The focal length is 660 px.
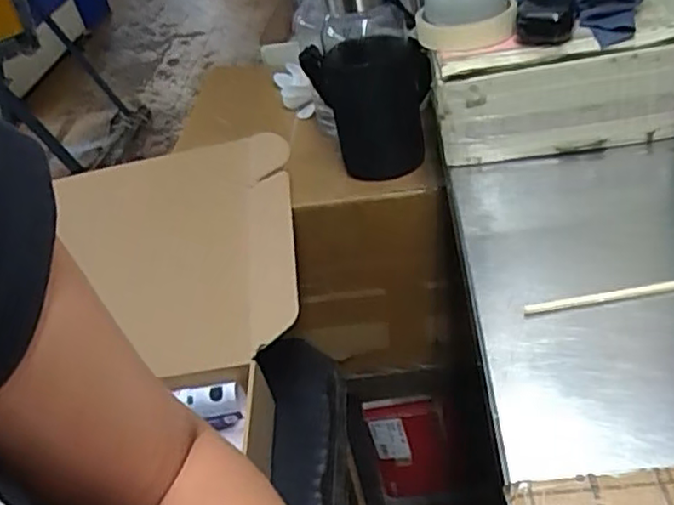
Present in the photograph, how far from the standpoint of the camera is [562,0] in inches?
20.52

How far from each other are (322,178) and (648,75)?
0.366 m

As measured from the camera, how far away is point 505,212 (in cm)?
58.6

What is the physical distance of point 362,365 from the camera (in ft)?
2.917

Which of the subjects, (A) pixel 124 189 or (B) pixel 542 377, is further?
(A) pixel 124 189

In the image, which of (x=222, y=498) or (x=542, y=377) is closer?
(x=222, y=498)

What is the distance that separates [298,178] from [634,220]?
359mm

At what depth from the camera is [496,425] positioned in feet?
1.207

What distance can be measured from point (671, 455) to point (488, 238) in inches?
11.97

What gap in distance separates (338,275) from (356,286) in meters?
0.026

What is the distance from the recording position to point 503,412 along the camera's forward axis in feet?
1.226

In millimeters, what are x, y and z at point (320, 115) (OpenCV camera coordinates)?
(-21, -172, 816)

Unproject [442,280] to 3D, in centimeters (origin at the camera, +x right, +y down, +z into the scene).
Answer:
(12.4, 3.2, 77.6)

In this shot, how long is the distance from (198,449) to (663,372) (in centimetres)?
25.3

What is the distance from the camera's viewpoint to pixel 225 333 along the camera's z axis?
2.090 feet

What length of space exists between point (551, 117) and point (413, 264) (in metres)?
0.279

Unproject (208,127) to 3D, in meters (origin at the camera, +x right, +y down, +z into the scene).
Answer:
(-0.187, -0.182, 0.949)

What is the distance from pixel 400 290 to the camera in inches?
30.88

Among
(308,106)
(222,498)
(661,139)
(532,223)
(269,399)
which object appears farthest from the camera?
(308,106)

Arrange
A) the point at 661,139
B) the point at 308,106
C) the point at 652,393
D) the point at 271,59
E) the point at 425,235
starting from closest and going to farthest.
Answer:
the point at 652,393 < the point at 661,139 < the point at 425,235 < the point at 308,106 < the point at 271,59

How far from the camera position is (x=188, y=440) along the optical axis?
309mm

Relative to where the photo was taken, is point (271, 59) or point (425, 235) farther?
point (271, 59)

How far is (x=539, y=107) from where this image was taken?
0.518 meters
